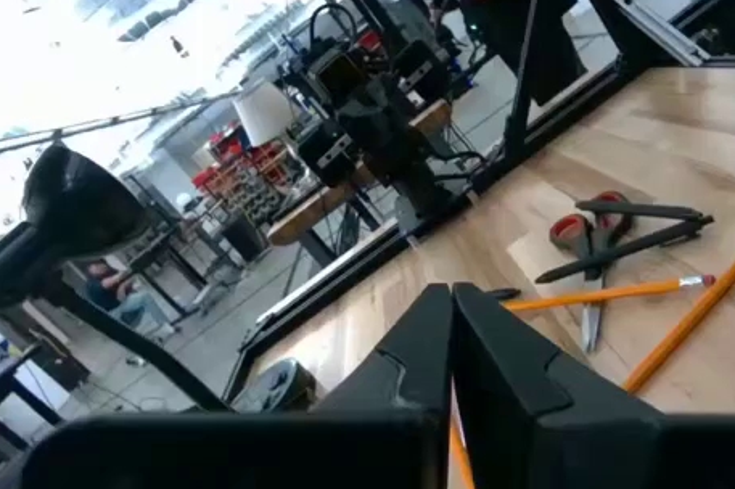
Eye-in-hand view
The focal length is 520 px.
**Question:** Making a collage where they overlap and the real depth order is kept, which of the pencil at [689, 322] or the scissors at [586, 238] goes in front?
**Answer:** the pencil

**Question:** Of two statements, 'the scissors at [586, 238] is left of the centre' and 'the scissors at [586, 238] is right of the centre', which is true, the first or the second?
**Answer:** the second

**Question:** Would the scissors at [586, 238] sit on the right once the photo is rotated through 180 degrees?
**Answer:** no

